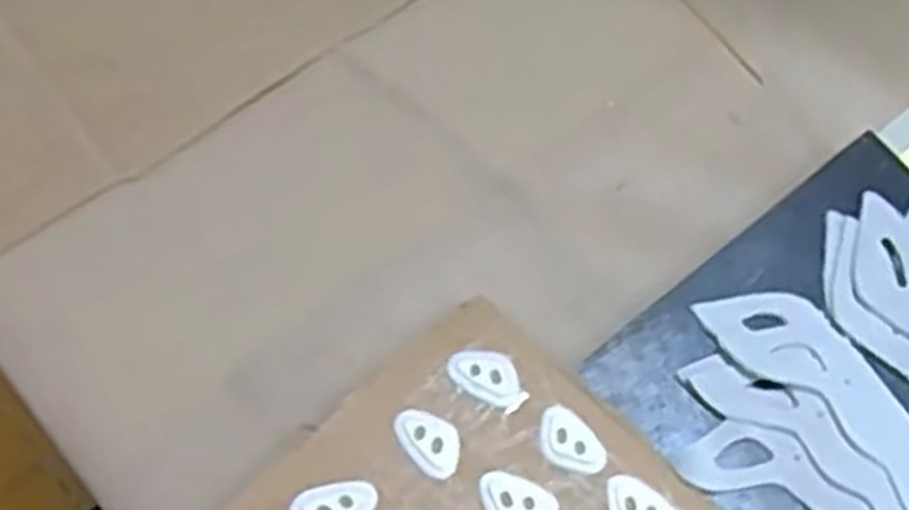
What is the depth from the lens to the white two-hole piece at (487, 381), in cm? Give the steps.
Edges: (450, 356), (528, 397)
Actual size across the view ≈ 2.9 cm
Size in pixels = sqrt((528 - 450)^2 + (397 - 356)^2) = 88 px
Focal length ≈ 1080 px
Depth = focal length * actual size / size in pixels = 1080 * 2.9 / 88 = 35.6 cm
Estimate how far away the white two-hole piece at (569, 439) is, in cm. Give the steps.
Edges: (541, 414), (599, 471)
Actual size across the view ≈ 2.7 cm
Size in pixels = sqrt((599 - 541)^2 + (471 - 414)^2) = 81 px
Depth = focal length * actual size / size in pixels = 1080 * 2.7 / 81 = 36.0 cm
